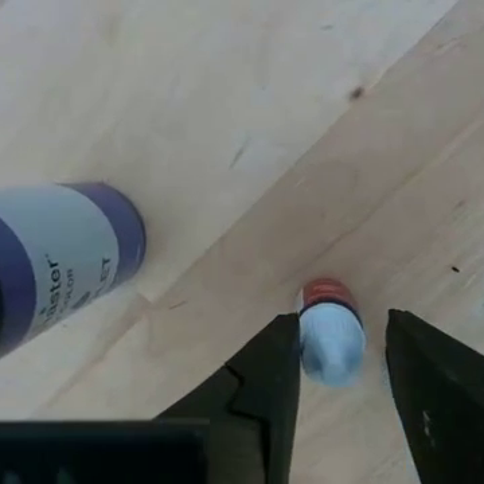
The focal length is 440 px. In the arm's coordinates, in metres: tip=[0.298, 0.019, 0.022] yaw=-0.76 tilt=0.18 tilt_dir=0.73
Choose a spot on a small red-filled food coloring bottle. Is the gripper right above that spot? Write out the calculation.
Small red-filled food coloring bottle: at (332, 327)
Where the gripper would land: (339, 322)
Gap right in the image ≈ -0.003 m
Gap up in the image ≈ 0.001 m
Image right, in the arm's axes = (cos(yaw), sin(yaw)) = (cos(-0.76), sin(-0.76)) = (0.725, -0.689)
Image up, in the arm's axes = (-sin(yaw), cos(yaw)) = (0.689, 0.725)
Move = gap right × image right + gap up × image up = -0.003 × (0.725, -0.689) + 0.001 × (0.689, 0.725) = (-0.001, 0.003) m
Target = tip + move = (0.298, 0.019) + (-0.001, 0.003) = (0.297, 0.022) m
Distance to move = √((-0.001)² + 0.003²) = 0.003 m
Lined up (within 0.02 m)? 0.003 < 0.02, so yes
